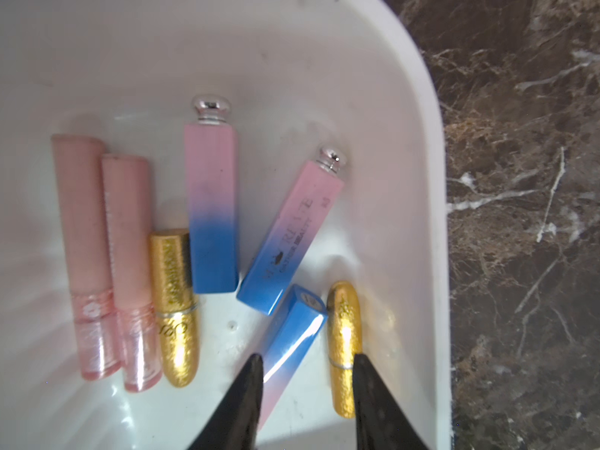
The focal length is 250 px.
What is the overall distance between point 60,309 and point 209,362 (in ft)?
0.24

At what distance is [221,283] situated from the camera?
0.12m

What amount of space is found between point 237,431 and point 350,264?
0.299 feet

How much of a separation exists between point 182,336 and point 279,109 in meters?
0.11

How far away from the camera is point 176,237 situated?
113mm

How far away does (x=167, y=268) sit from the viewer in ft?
0.38

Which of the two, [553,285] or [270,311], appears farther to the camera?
[553,285]

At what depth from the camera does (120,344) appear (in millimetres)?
121

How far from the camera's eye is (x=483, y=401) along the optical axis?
0.18 meters

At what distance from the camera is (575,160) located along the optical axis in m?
0.15

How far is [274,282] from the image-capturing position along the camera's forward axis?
11.7 centimetres

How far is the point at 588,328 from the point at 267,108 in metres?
0.26

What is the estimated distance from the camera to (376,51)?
65 mm

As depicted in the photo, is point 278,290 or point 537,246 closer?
point 278,290

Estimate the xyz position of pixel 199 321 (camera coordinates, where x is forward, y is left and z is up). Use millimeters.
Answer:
(137, 53, -49)

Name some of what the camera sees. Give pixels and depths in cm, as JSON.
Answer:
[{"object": "gold lipstick", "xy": [345, 350], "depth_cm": 13.0}, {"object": "blue-pink lipstick", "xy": [295, 339], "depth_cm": 12.4}]

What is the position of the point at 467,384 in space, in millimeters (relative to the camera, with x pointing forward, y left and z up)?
(172, -117, -104)

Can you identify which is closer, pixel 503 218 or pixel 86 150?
pixel 86 150
